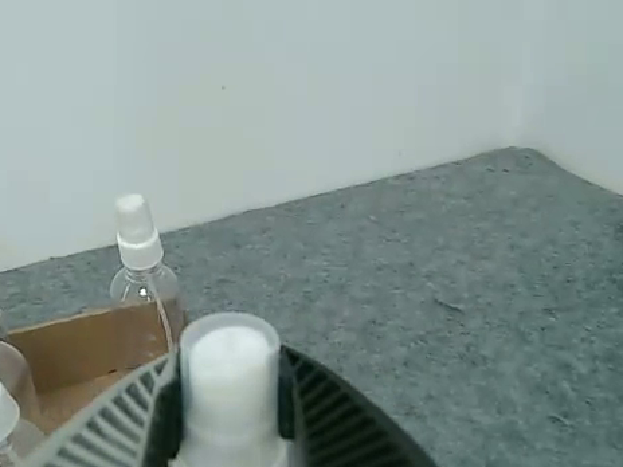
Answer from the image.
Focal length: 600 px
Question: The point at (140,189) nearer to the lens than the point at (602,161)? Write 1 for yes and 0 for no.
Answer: 1

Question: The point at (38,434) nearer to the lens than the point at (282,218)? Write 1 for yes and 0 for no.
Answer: 1

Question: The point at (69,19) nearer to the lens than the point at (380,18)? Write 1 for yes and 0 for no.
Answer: 1

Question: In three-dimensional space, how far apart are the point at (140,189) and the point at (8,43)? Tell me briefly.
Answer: The point at (8,43) lies at a distance from the point at (140,189) of about 163 mm.

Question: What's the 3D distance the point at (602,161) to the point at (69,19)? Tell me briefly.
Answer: The 3D distance between the point at (602,161) and the point at (69,19) comes to 624 mm.

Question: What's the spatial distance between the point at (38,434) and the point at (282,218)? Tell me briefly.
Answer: Straight-line distance, the point at (38,434) to the point at (282,218): 402 mm.

